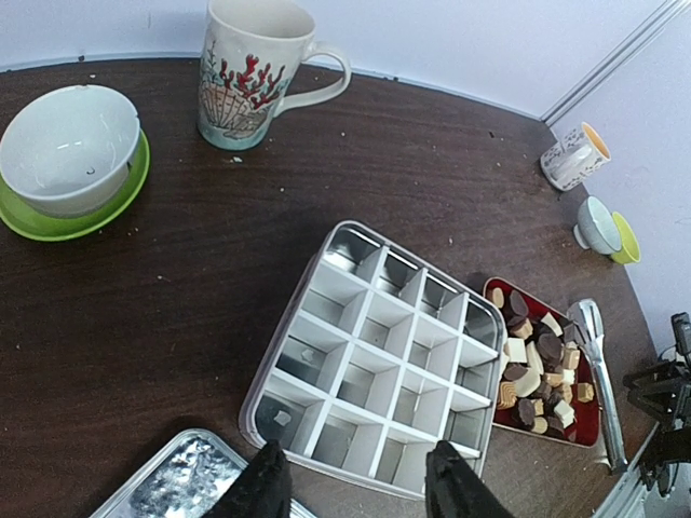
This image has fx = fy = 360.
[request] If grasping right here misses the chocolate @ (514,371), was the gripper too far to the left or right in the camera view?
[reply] left
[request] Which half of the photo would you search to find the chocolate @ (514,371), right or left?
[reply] right
